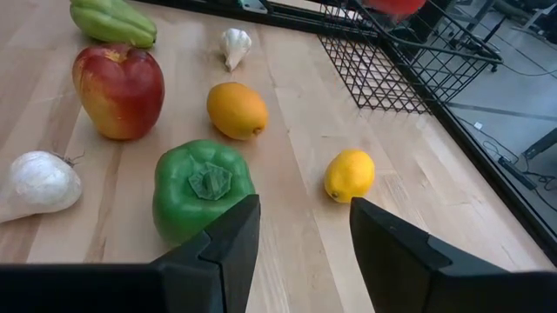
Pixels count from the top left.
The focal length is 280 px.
the green pepper located at <204, 183> distance from lens = 194mm.
the green pepper located at <204, 183> distance from the yellow lemon located at <351, 169> = 158mm.
the yellow lemon located at <351, 169> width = 63mm.
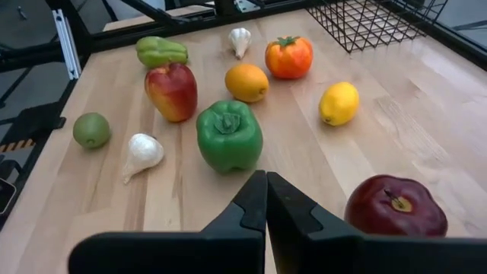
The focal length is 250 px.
the tomato located at <290, 50> distance from lens = 398mm.
the lemon located at <338, 102> distance from the green pepper located at <230, 141> = 159mm.
the green pepper located at <230, 141> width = 70mm.
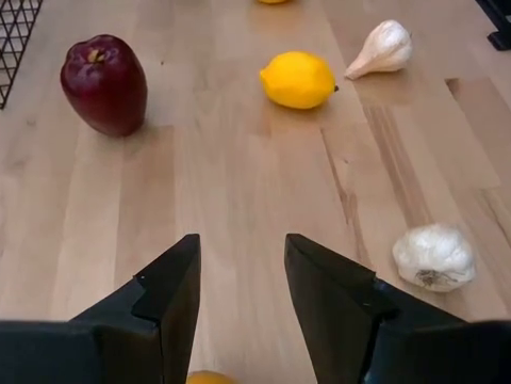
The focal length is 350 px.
the garlic bulb located at <433, 254> distance from lens = 222mm.
the garlic bulb located at <433, 254> distance from the red apple located at <101, 70> = 274mm.
the red apple located at <101, 70> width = 66mm.
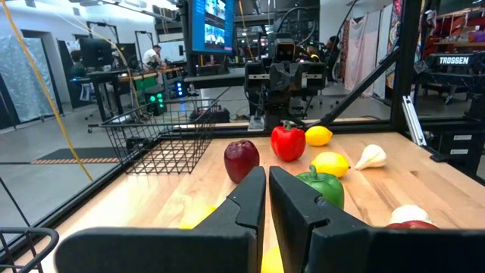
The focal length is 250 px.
the lemon located at <330, 163> distance from lens = 472mm.
the lemon located at <330, 163> distance from the red pepper located at <289, 144> = 106mm.
the red pepper located at <289, 144> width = 83mm.
